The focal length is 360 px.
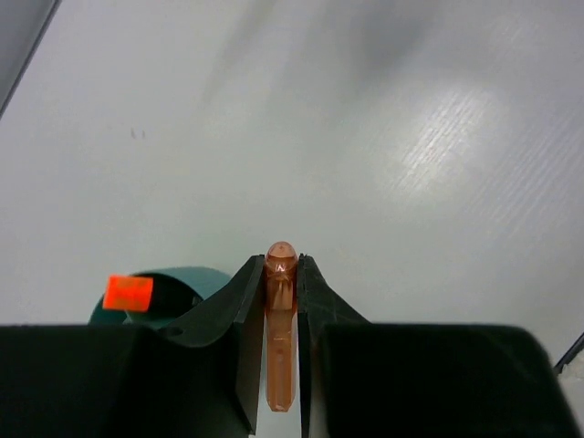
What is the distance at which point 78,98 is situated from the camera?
43.8 centimetres

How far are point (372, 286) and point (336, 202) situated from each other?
0.278 feet

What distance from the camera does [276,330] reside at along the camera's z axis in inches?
4.89

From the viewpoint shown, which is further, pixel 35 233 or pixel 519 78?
pixel 35 233

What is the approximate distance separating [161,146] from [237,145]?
0.307 ft

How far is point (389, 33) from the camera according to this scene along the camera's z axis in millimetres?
328

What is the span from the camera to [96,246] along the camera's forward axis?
1.380 feet

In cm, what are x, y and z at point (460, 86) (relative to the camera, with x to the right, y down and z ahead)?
(14.3, -11.5, 30.8)

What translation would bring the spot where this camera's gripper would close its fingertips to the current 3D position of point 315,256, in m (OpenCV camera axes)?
(0.026, 0.017, 0.192)

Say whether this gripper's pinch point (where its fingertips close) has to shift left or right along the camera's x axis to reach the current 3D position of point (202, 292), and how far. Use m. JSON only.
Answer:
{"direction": "left", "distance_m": 0.066}

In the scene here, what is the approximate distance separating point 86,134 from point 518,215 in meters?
0.471

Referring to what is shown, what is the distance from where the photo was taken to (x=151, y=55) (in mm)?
406

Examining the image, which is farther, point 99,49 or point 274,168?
point 99,49

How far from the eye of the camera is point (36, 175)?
455mm

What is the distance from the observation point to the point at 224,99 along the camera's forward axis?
37.7 cm

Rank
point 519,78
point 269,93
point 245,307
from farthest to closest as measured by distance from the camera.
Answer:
point 269,93 → point 519,78 → point 245,307

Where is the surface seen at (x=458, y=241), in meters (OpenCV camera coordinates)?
(0.139, 0.019, 0.304)

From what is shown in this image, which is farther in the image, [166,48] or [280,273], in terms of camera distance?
[166,48]

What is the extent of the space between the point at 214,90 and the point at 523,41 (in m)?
0.289

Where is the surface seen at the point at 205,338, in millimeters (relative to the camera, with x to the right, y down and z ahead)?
(-16, 22, 65)

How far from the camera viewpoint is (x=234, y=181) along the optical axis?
14.54 inches

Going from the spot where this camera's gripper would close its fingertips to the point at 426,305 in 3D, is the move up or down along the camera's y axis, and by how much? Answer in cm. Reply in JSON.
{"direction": "down", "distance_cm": 5.6}

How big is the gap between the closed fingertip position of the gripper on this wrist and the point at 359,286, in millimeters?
195

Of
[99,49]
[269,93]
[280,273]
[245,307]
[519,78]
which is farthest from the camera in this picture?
[99,49]

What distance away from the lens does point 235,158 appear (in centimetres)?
37.0

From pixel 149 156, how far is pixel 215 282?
0.589 ft

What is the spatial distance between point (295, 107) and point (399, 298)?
0.678 feet
